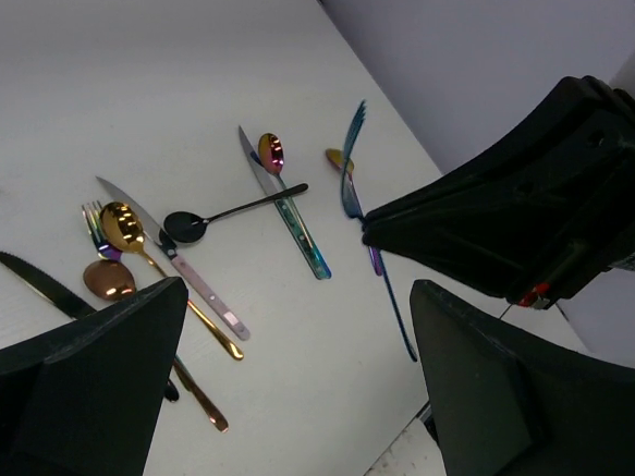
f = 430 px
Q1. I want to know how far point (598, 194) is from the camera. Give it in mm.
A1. Maybe 172 millimeters.

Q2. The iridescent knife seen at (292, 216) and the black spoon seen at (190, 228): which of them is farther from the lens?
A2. The iridescent knife is more distant.

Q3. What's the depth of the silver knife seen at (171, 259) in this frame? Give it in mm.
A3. It's about 448 millimeters away.

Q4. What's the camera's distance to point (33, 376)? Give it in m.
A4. Maybe 0.070 meters.

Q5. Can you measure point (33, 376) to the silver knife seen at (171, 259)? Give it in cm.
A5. I'd say 39.3 centimeters.

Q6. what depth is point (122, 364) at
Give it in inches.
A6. I'd say 4.0 inches.

